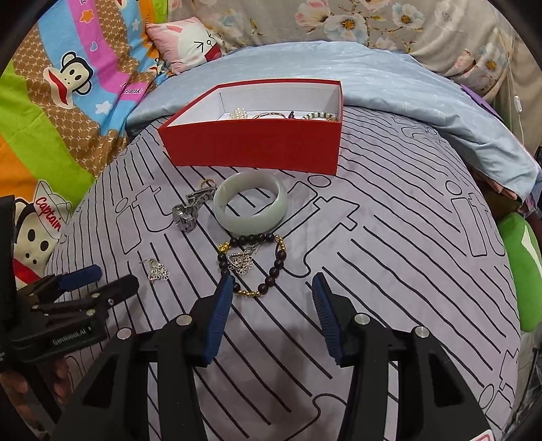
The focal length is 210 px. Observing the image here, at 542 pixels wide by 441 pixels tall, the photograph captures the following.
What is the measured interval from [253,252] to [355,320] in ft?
0.394

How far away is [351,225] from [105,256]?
27.8cm

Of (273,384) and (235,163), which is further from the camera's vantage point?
(235,163)

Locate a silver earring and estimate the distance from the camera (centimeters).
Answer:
(242, 263), 17.4 centimeters

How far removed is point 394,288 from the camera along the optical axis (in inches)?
5.59

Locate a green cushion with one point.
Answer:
(522, 265)

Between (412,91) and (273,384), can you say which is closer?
(273,384)

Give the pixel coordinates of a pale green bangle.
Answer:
[250,201]

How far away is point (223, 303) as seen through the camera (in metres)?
0.097

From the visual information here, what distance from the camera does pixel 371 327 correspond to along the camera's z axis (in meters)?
0.070

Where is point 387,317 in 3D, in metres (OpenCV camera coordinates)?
(0.086, 0.067, 0.131)

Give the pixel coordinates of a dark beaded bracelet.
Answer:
(271,267)

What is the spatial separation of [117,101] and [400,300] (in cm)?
80.9

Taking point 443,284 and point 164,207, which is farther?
point 164,207

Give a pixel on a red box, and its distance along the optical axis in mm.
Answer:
[257, 149], 221 mm

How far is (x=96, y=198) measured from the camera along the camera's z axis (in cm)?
26.7

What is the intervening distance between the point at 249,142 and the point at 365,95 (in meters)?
0.272

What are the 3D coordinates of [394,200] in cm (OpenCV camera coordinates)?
(12.8, -2.9, 19.1)

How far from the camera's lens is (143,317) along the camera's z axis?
15.2cm

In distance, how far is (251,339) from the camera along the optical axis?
13.8 cm

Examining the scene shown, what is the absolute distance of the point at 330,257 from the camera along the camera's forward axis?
0.550 ft

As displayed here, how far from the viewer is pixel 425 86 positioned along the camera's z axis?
0.399m

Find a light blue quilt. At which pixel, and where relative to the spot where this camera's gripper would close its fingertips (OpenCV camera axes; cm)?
(372, 84), offset (22.6, -36.0, 22.3)
